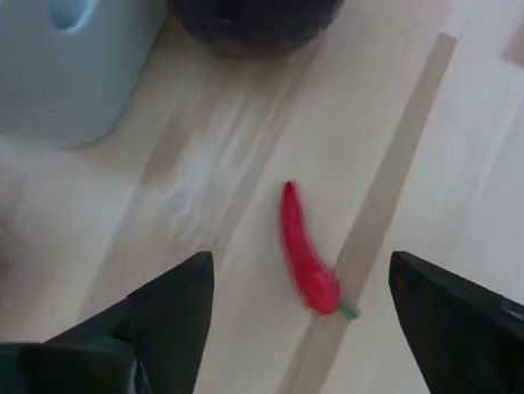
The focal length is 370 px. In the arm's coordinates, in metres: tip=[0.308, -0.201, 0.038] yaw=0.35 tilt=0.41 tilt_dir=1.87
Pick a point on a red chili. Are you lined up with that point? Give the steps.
Red chili: at (307, 254)
Where the gripper would land: (291, 260)
Gap right in the image ≈ 0.005 m
Gap up in the image ≈ 0.003 m
Image right, in the arm's axes = (cos(yaw), sin(yaw)) = (cos(0.35), sin(0.35)) = (0.939, 0.343)
Image up, in the arm's axes = (-sin(yaw), cos(yaw)) = (-0.343, 0.939)
Move = gap right · image right + gap up · image up = 0.005 · (0.939, 0.343) + 0.003 · (-0.343, 0.939) = (0.004, 0.005) m
Goal = tip + move = (0.308, -0.201) + (0.004, 0.005) = (0.312, -0.196) m
Distance to move = √(0.004² + 0.005²) = 0.006 m
Lined up (within 0.02 m)? 0.006 < 0.02, so yes
